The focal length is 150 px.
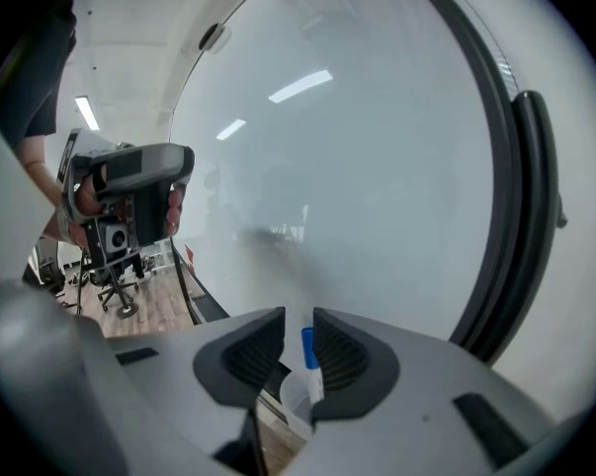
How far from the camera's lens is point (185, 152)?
0.09 metres

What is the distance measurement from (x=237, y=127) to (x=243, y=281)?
24.1cm

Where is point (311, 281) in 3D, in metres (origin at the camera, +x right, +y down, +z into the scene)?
(0.014, 0.043, 0.144)

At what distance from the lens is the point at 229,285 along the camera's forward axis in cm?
27.6

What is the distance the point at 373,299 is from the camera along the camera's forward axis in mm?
107

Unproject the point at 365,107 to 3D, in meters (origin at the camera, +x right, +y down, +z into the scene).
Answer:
(0.048, -0.094, 0.081)

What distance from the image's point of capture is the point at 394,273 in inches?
3.68

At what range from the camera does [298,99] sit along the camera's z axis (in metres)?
0.11

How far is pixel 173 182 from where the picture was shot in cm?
9.8

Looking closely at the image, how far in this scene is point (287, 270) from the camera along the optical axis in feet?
0.54

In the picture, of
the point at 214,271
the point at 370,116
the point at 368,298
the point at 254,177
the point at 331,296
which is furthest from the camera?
the point at 214,271

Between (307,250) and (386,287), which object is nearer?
(386,287)

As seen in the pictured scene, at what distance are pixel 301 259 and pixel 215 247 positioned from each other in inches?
8.87

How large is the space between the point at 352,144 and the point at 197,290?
0.61 metres

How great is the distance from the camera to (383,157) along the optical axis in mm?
84

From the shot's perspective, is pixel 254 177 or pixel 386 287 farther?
pixel 254 177

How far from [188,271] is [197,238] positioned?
263mm
